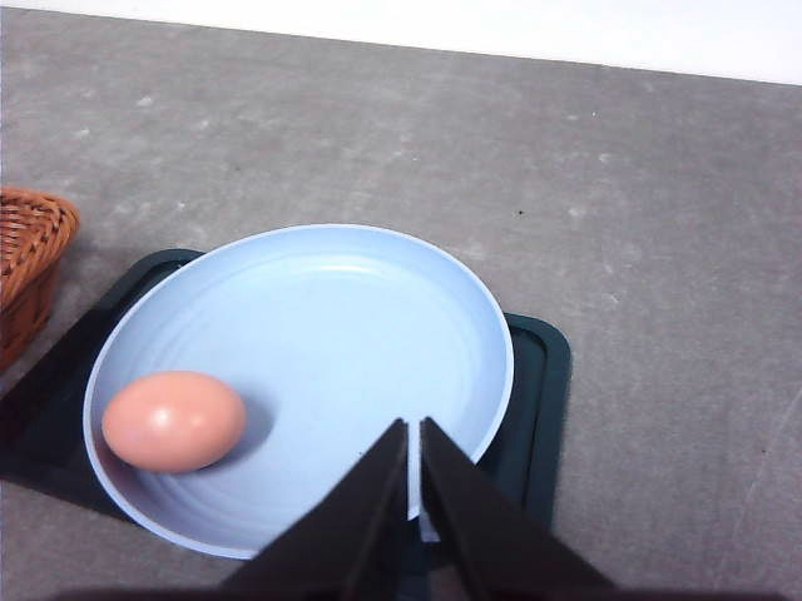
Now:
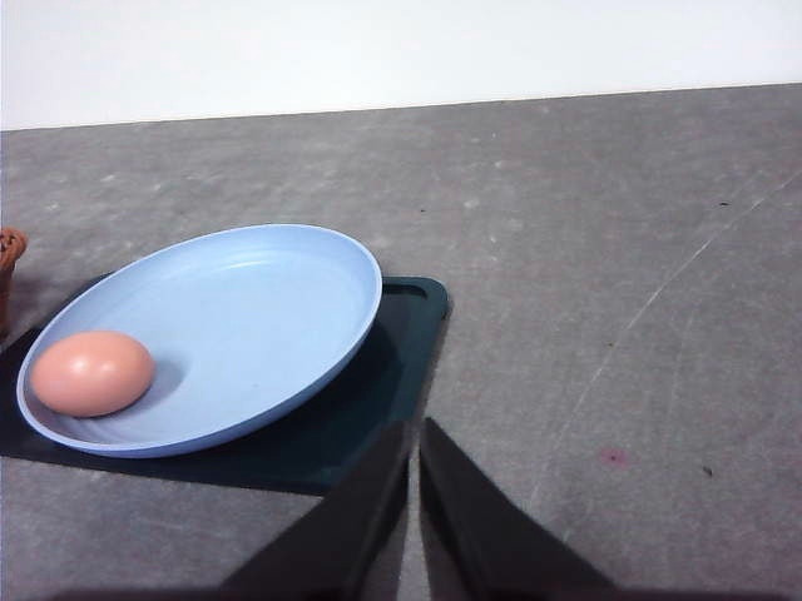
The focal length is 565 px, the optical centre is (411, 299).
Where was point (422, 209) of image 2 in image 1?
[521, 211]
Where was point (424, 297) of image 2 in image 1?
[543, 349]
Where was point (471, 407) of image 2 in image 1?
[612, 518]
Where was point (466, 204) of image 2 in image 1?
[572, 212]
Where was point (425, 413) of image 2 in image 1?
[558, 519]
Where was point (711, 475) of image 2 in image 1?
out of view
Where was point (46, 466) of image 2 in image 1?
[117, 524]
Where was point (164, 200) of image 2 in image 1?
[215, 146]
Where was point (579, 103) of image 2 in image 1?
[687, 84]
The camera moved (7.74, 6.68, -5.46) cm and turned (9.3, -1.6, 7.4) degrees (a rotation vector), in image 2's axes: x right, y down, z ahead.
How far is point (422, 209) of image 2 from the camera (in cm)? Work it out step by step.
Same point in image 1: (521, 211)
Lens distortion: small
Corrected for the turn = (521, 211) rotated by (-9.3, 1.6, -7.4) degrees = (530, 289)
Shift in x = 530 - 422 = 108 px
Pixels from centre = 530 - 411 = 119 px
Depth = (focal length * move right - pixels from centre * move ahead) / shift = (565 * 7.74 - 119 * (-5.46)) / 108 = (4373.1 - (-649.74)) / 108 = 5022.84 / 108 = 46.5 cm
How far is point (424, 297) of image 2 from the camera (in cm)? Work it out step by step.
Same point in image 1: (543, 349)
Lens distortion: small
Corrected for the turn = (543, 349) rotated by (-9.3, 1.6, -7.4) degrees = (575, 425)
Shift in x = 575 - 424 = 151 px
Pixels from centre = 575 - 411 = 164 px
Depth = (focal length * move right - pixels from centre * move ahead) / shift = (565 * 7.74 - 164 * (-5.46)) / 151 = (4373.1 - (-895.44)) / 151 = 5268.54 / 151 = 34.9 cm
